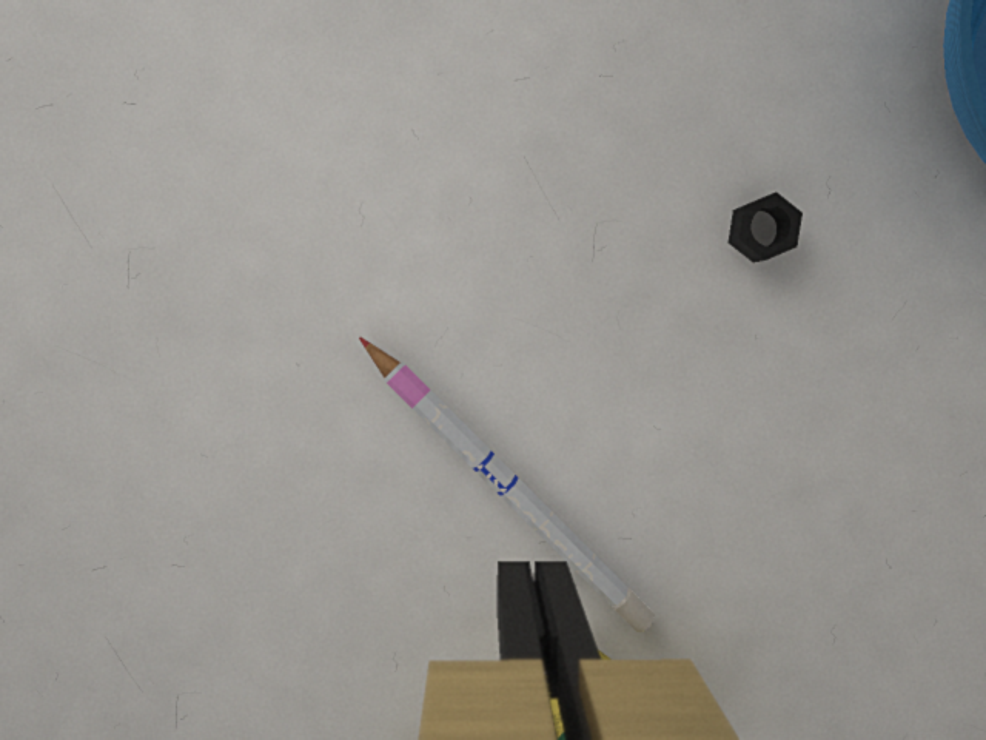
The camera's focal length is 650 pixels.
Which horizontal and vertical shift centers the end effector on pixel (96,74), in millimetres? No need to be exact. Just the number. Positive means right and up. (-137, 136)
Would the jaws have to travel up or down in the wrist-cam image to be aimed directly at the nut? up
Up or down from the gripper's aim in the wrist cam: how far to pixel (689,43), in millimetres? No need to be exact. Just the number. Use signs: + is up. 146
